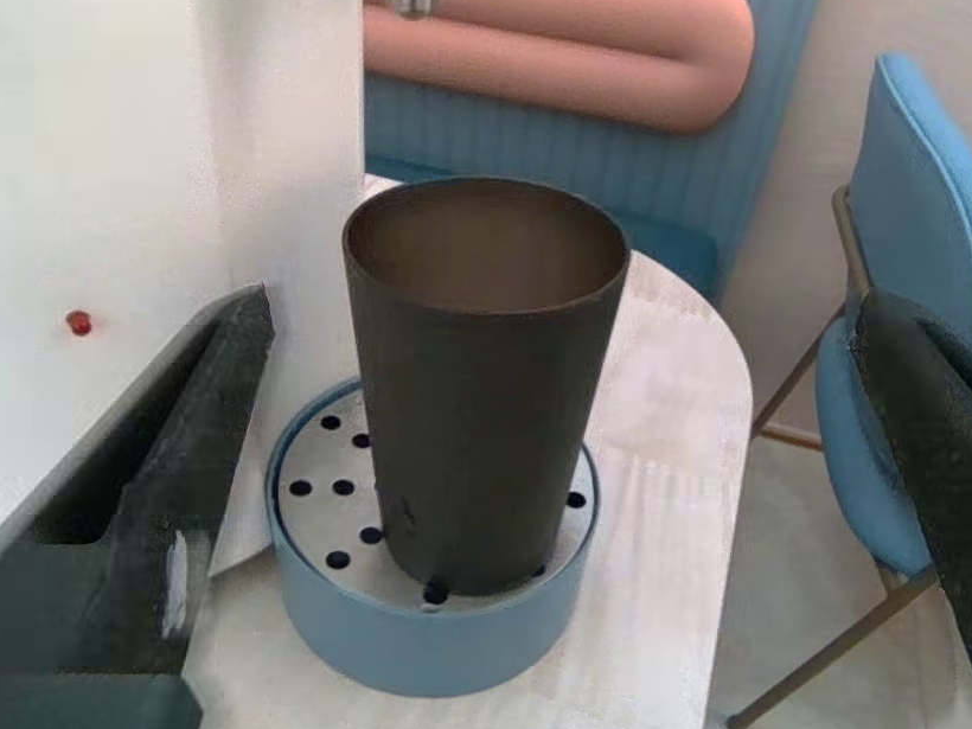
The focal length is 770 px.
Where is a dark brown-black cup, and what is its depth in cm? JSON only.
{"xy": [486, 259], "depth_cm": 26.2}
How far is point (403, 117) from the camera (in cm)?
129.6
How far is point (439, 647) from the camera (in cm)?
26.4
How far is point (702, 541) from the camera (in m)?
0.350
